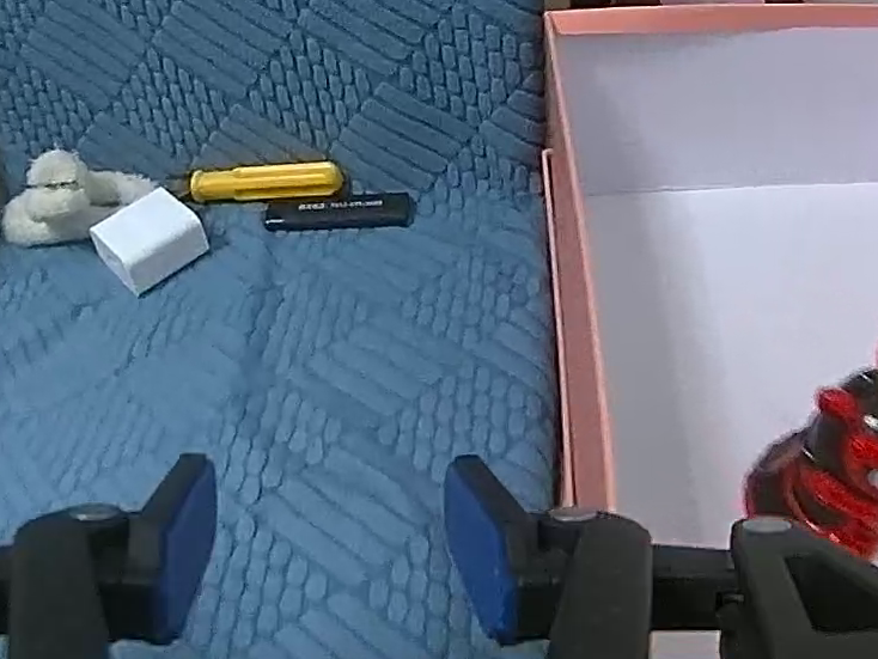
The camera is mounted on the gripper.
(1) The pink box at x=768, y=184 is the target. Which way does the white charger block at x=150, y=239 have to move in the image to reach it, right or left?
Solution: right
(2) Fingers open to 1 inch. Is the white charger block at x=150, y=239 too wide for them?
Solution: yes
